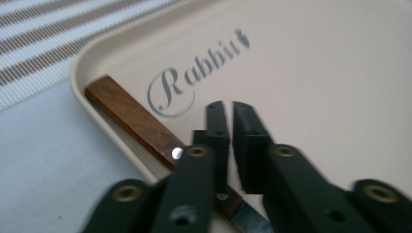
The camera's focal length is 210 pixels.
Not the pixel distance, the real one: how far is the tray near <315, 73> from the brown wooden handle near <130, 115>, in metres? Tell me briefly. They're about 0.143 metres apart.
Is the brown wooden handle near <130, 115> more in the foreground than the tray near <315, 73>? Yes.
Please tell me the depth of point <102, 67> as seen from the camera. [metres] Tell me briefly. Around 0.131 metres.
At what distance from the camera does point <371, 58> appear, in metres? Tell me briefly. I'd estimate 0.192 metres.
How much farther from the camera is point <300, 67> than point <228, 88>, in metres? Tell me briefly. Close to 0.024 metres.
Would you say point <11, 122> sits under 0.2 metres away from the camera? Yes.
how far away is point <151, 143> from the camera in this shot
[metres] Tell me briefly. The depth is 0.102 metres.
